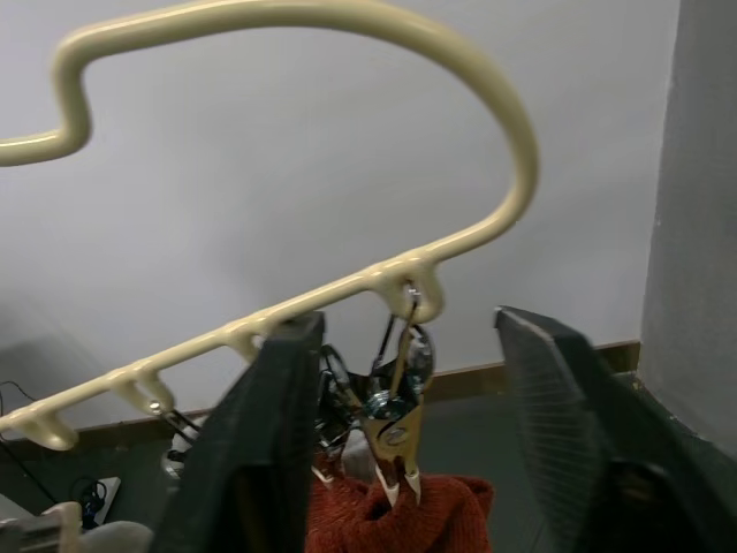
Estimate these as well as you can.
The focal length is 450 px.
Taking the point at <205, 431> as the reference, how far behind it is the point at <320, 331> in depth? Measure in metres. The gap is 0.03 m.
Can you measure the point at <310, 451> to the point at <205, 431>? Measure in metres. ~0.02 m
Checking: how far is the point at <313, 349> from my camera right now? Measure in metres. I'd estimate 0.09 m.
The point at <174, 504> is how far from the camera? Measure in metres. About 0.06 m from the camera.
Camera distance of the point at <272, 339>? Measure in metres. I'd say 0.09 m.
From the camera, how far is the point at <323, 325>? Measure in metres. The camera is 0.10 m from the point at <323, 325>.
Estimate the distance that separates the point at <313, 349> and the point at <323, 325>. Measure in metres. I get 0.01 m.
